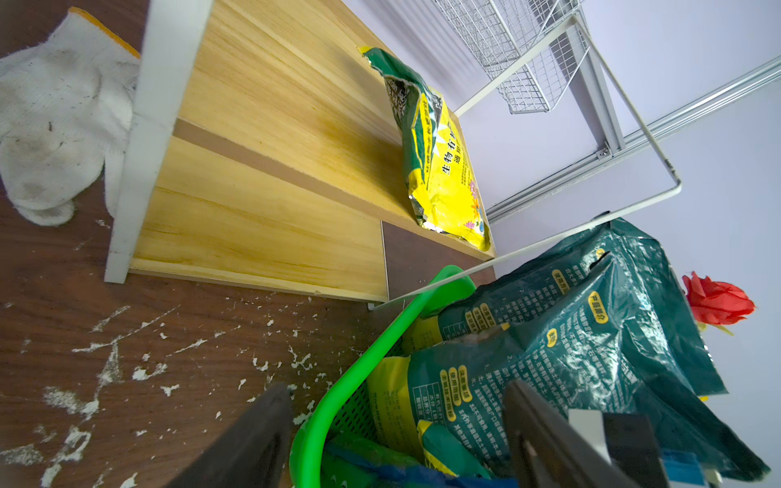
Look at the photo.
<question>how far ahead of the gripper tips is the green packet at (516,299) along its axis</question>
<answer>About 15.3 centimetres</answer>
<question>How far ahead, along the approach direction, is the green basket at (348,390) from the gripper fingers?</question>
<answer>About 9.4 centimetres</answer>
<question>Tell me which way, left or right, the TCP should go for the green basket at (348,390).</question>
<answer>Left</answer>
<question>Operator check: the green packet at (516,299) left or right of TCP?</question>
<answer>Right</answer>
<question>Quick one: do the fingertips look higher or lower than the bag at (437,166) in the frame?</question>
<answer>Lower</answer>
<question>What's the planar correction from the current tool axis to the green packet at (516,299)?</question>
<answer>Right by 12.0 centimetres; down by 8.1 centimetres</answer>
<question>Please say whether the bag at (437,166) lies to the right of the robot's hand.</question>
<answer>Yep</answer>
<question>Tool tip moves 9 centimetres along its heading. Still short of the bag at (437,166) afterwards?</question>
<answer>Yep</answer>
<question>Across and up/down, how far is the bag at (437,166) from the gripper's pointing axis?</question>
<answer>Right by 3.1 centimetres; up by 4.5 centimetres</answer>
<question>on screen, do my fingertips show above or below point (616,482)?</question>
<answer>Above</answer>
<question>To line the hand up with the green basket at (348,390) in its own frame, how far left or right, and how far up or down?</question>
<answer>Left by 3.9 centimetres; down by 12.6 centimetres</answer>
